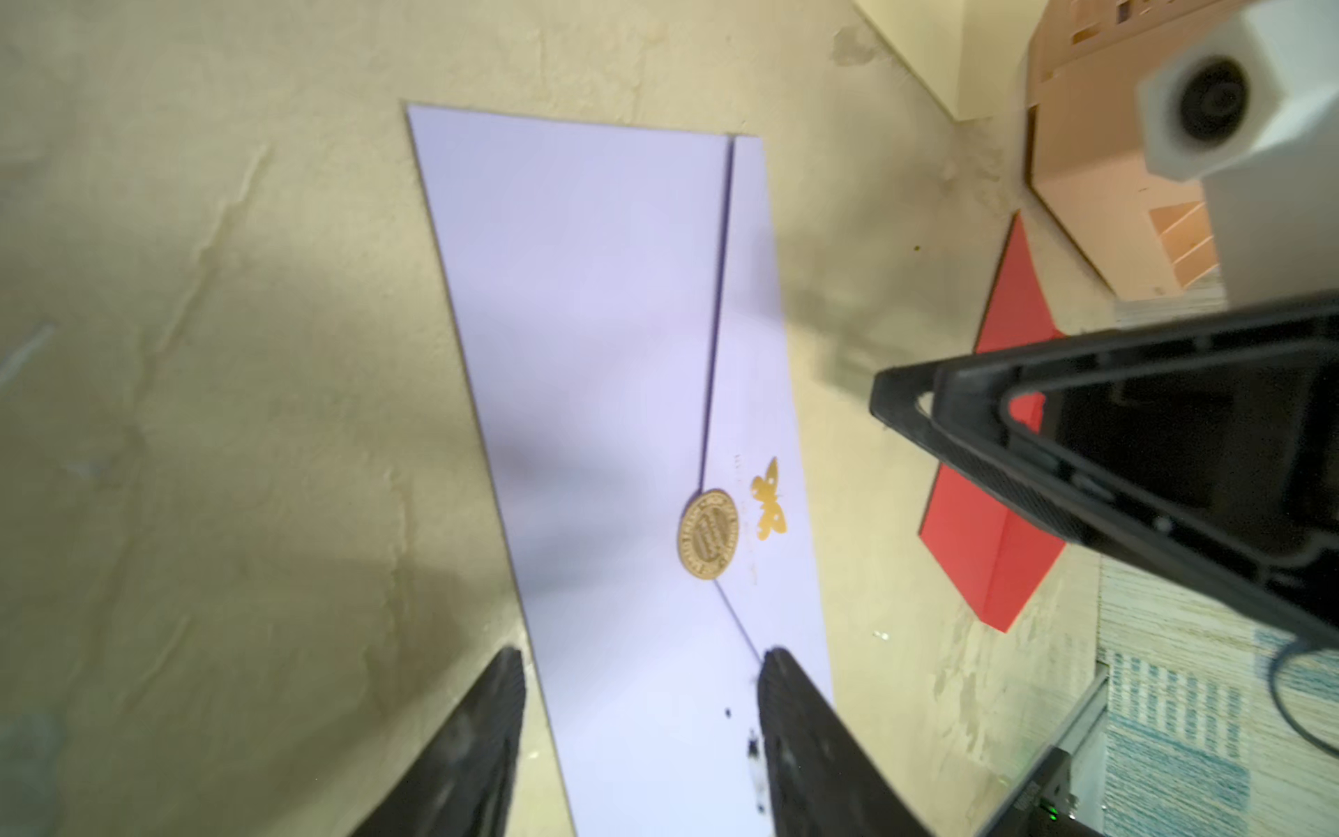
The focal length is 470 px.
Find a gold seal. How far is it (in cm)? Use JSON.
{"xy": [708, 527], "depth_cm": 14.5}
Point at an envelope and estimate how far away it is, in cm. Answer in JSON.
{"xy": [607, 245], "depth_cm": 12.0}
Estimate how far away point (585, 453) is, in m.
0.118
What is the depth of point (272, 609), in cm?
8.2
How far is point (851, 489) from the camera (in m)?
0.194
